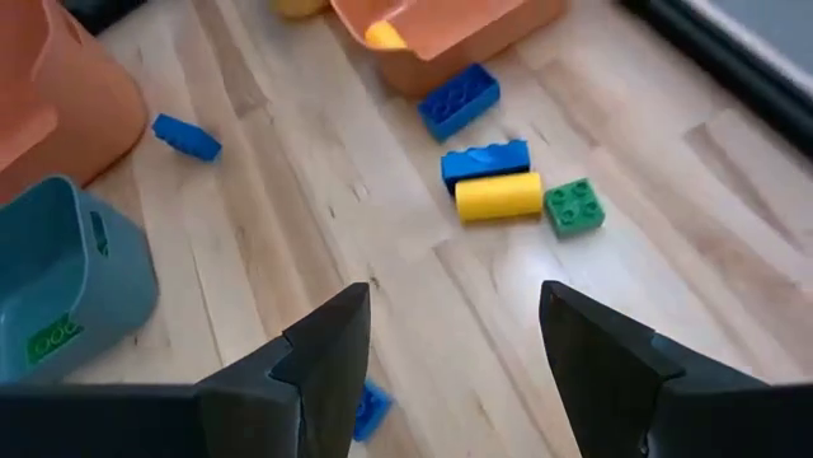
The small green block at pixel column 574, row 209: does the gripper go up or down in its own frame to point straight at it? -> Down
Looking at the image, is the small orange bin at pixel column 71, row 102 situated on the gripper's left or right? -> Left
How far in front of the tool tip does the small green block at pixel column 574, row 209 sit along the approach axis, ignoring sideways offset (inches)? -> 7 in
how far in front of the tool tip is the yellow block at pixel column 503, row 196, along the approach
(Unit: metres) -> 0.19 m
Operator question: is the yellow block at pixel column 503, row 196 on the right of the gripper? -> Yep
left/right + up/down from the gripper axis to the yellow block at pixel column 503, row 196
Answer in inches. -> Right: 2 in, down: 1 in
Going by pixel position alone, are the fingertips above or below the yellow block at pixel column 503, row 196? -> Below
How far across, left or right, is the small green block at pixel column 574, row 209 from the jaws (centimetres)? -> Right: 10 cm
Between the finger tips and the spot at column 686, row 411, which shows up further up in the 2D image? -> The finger tips
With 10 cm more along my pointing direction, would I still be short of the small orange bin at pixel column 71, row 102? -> Yep
